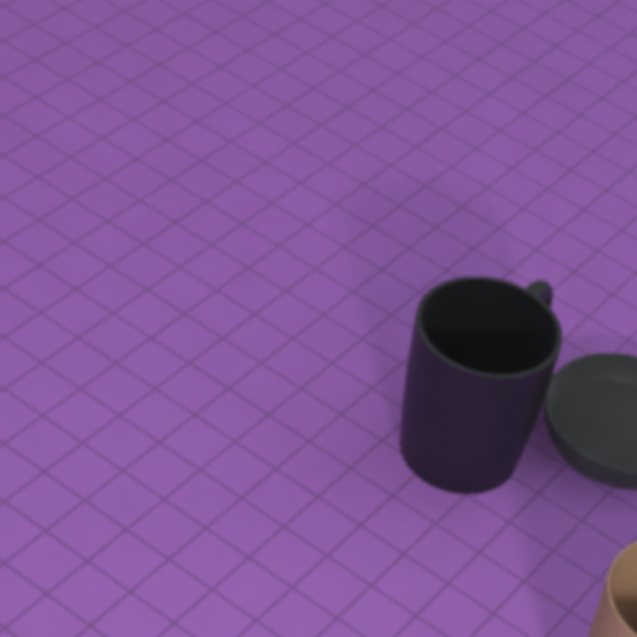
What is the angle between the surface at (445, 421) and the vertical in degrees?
3 deg.
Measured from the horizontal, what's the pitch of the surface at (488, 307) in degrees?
89 deg.
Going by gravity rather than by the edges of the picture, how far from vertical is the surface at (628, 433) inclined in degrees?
90 deg.
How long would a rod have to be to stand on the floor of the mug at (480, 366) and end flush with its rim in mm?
85 mm.
